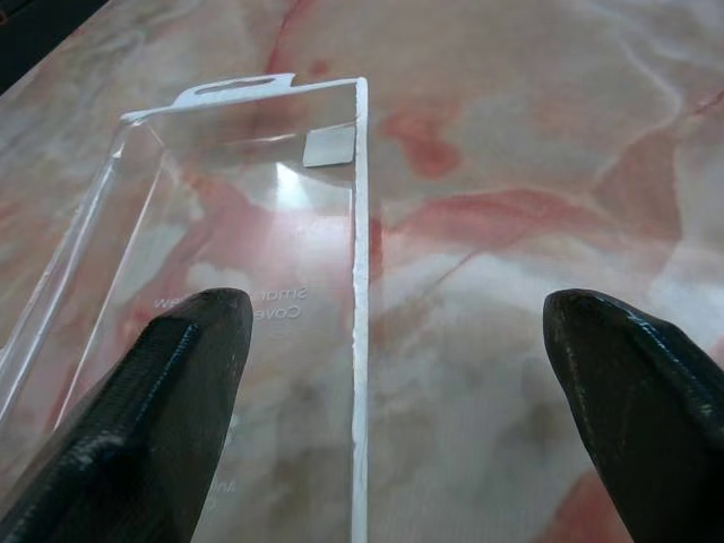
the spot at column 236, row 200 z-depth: 16.6 centimetres
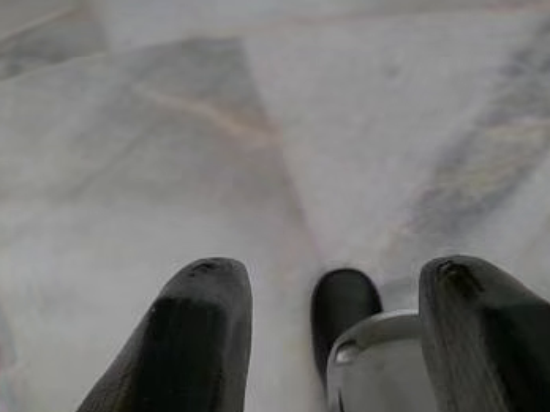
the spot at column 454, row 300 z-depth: 8.2 centimetres
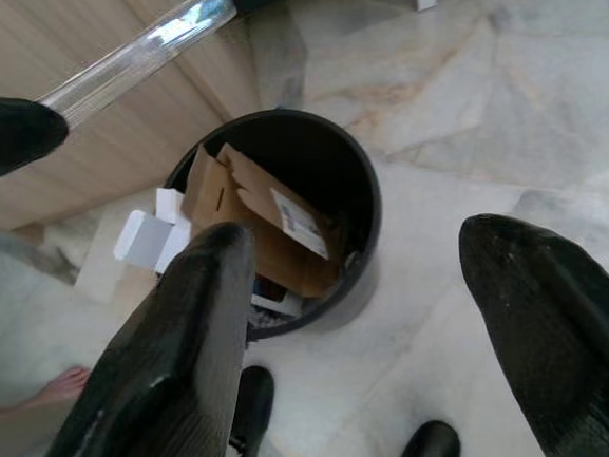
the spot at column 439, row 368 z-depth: 63.9 centimetres
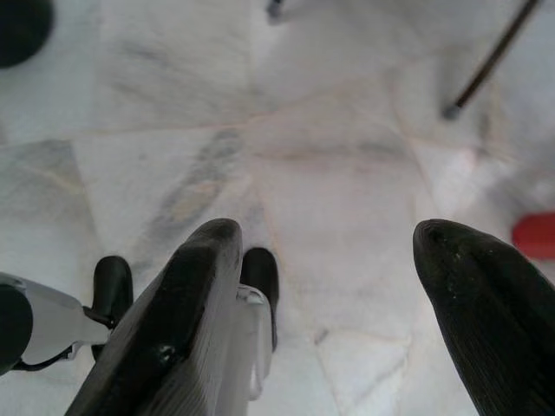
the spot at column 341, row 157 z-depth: 67.2 centimetres
